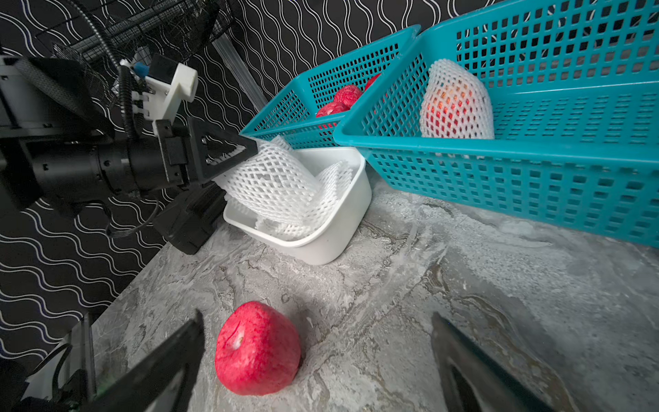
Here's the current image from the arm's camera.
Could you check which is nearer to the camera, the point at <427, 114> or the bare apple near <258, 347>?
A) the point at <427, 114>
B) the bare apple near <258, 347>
B

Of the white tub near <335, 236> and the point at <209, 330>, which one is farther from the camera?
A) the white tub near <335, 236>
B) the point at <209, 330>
B

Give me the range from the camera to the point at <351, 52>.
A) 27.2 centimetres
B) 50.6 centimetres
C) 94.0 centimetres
B

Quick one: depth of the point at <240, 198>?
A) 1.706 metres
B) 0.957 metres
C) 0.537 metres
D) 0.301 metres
D

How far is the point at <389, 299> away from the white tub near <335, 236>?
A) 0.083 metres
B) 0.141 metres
A

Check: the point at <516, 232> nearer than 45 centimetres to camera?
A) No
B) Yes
B

